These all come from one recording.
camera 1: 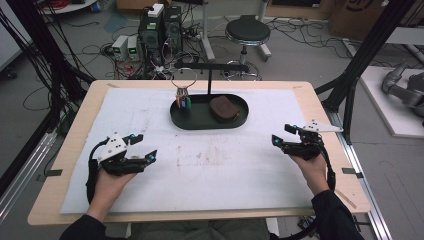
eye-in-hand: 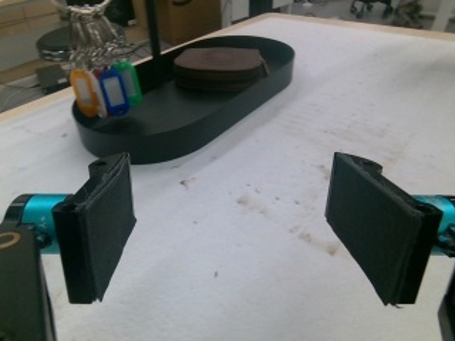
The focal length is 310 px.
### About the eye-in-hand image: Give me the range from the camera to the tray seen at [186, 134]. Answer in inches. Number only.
10.5

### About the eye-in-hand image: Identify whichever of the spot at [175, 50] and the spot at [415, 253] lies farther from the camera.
spot at [175, 50]

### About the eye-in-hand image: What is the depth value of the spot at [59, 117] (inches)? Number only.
13.5

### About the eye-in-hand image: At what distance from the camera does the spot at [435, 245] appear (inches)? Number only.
3.1

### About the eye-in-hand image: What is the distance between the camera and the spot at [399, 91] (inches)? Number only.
14.5

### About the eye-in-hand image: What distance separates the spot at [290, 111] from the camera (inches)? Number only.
13.3

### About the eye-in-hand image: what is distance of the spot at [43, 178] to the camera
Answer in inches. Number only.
10.1

